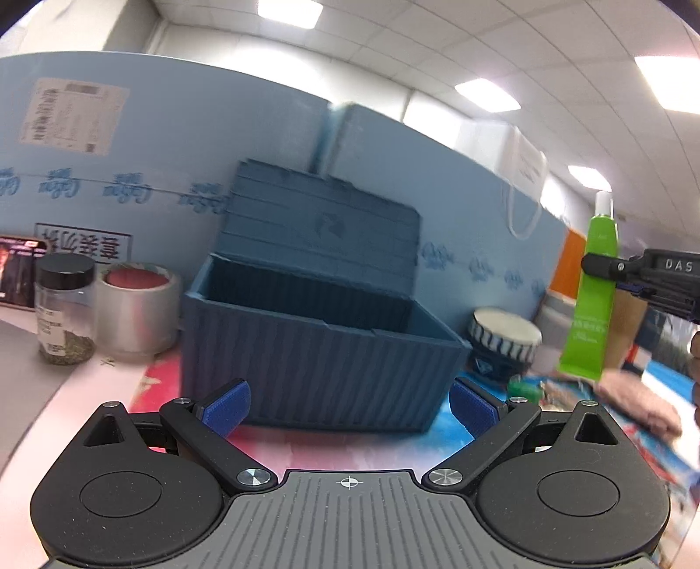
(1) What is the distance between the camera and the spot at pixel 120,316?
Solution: Somewhere near 0.232 metres.
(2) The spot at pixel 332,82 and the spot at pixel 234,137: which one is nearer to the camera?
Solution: Pretty sure it's the spot at pixel 234,137.
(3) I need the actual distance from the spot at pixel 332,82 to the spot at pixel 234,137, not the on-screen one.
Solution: They're about 3.993 metres apart.
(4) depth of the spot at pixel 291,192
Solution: 0.305 metres, roughly.
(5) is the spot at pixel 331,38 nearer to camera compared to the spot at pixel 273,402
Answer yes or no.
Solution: No
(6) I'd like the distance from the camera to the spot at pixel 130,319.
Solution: Looks like 0.236 metres.
